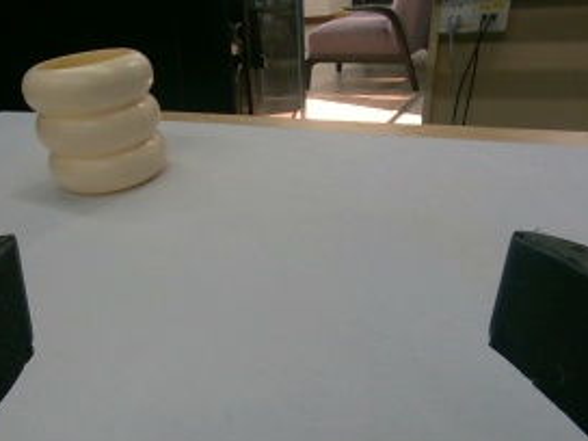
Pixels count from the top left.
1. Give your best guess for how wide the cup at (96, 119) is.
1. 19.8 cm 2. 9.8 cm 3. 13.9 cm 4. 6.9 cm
2. 9.8 cm
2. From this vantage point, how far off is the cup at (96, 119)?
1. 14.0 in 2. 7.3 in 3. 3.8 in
1. 14.0 in
